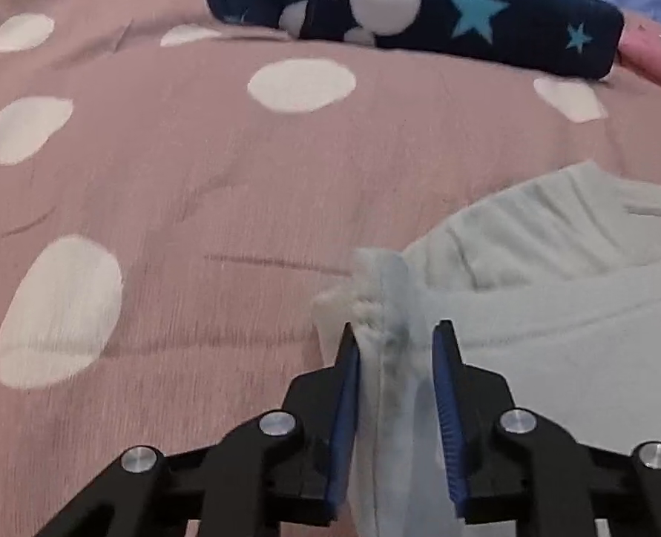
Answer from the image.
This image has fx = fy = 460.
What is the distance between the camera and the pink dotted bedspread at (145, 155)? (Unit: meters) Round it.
0.23 m.
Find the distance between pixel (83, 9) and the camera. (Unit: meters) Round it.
0.38 m.
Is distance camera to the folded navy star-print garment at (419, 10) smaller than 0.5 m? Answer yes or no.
Yes.
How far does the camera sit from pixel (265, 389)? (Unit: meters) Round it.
0.15 m.
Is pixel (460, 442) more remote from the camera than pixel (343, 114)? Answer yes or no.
No.
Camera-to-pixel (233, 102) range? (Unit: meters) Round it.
0.26 m.
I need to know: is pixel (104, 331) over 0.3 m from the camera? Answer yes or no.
No.
